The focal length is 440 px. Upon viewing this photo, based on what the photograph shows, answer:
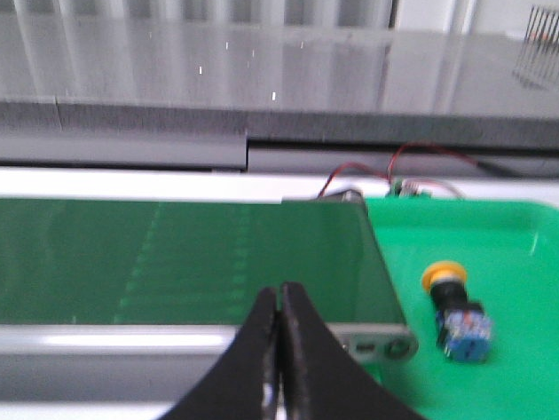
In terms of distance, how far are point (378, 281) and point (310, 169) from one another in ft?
0.982

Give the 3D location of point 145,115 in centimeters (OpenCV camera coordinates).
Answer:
(-16.2, -11.4, 52.7)

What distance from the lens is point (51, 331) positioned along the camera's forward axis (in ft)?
0.883

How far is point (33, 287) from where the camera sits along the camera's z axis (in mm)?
295

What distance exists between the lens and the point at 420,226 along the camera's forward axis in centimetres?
48.7

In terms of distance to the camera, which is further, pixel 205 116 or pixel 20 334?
pixel 205 116

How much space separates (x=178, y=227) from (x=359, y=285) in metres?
0.153

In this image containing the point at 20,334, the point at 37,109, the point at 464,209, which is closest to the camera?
the point at 20,334

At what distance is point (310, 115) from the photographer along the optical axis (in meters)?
0.532

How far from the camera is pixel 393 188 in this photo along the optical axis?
55.1 centimetres

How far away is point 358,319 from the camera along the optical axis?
28.2cm

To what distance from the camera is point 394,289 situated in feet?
1.012

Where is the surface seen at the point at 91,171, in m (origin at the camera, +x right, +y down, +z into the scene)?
(-0.246, -0.050, 0.574)

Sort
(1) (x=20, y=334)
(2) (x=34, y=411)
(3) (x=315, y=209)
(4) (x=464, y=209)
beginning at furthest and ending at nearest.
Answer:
1. (4) (x=464, y=209)
2. (3) (x=315, y=209)
3. (2) (x=34, y=411)
4. (1) (x=20, y=334)

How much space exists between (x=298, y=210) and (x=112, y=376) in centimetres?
19.4

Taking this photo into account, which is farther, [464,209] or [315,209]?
[464,209]

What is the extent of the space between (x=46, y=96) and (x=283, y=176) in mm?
307

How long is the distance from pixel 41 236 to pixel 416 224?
366mm

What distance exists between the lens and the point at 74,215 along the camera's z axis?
36.8 cm

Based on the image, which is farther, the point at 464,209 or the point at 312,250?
the point at 464,209

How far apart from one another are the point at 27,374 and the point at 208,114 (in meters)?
0.336

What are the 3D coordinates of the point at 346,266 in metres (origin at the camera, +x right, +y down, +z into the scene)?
(0.050, 0.042, 0.326)

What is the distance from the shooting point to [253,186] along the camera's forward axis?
1.843ft
